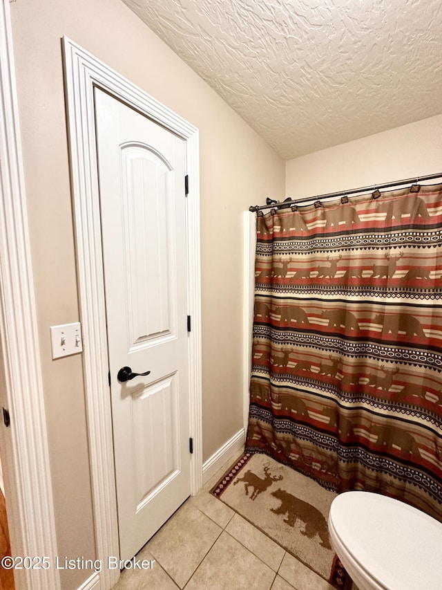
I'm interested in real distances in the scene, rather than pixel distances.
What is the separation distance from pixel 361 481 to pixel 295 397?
1.88 ft

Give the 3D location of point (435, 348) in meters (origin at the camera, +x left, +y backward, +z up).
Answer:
(-1.09, -1.16, -0.27)

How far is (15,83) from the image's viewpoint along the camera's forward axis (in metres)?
0.67

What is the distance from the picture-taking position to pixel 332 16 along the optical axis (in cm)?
96

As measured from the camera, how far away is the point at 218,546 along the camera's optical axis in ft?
3.73

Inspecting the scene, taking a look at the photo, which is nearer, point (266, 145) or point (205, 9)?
point (205, 9)

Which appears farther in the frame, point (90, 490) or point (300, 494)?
point (300, 494)

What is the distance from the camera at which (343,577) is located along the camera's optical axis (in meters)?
1.03

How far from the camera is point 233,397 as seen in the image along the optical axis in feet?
5.62

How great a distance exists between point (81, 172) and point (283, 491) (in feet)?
6.59

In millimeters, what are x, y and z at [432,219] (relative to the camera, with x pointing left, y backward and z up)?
(-1065, -1147, 379)

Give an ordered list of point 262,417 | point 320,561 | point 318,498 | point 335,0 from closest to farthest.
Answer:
point 335,0, point 320,561, point 318,498, point 262,417

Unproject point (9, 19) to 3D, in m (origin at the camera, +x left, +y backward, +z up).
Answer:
(0.61, -0.66, 0.79)

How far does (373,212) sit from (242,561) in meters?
1.90

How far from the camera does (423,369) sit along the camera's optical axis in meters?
1.20

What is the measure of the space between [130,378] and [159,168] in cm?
99

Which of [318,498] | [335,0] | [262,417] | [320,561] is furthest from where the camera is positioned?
[262,417]

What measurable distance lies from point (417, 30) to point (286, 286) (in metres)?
1.33

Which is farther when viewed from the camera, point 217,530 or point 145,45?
point 217,530

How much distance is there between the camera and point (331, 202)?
143cm

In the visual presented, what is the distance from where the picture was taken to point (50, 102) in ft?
2.47

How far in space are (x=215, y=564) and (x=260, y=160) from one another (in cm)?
245

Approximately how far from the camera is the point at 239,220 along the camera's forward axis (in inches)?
64.5
